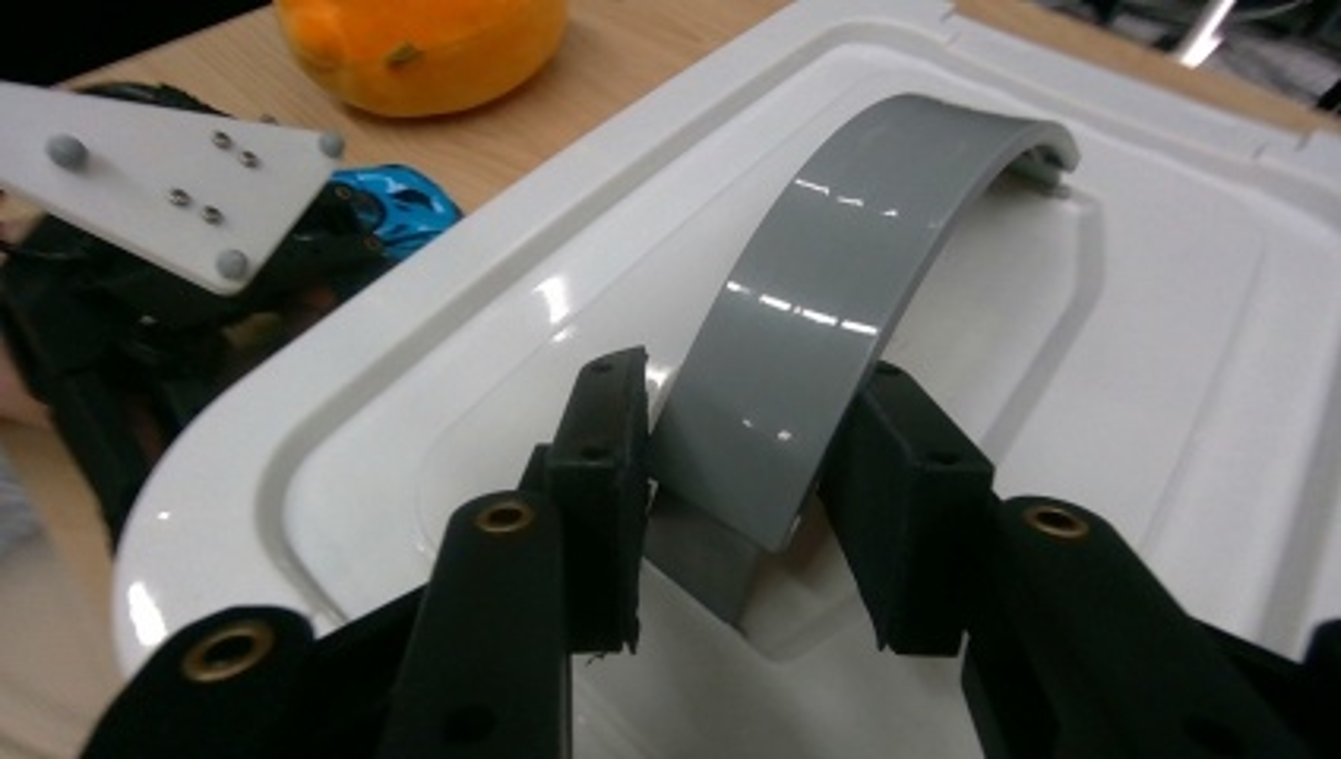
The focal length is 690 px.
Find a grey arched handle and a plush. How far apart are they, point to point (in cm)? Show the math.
Grey arched handle: at (846, 245), depth ≈ 8.7 cm
Plush: at (406, 55), depth ≈ 32.9 cm
Gap in the image plane ≈ 20.3 cm
Depth gap = 32.9 − 8.7 = 24.2 cm
Total distance = √(gap in the image plane² + depth gap²) = √(20.3² + 24.2²) = 31.6 cm
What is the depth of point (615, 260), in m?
0.15
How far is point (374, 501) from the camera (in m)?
0.11
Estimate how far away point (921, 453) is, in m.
0.07
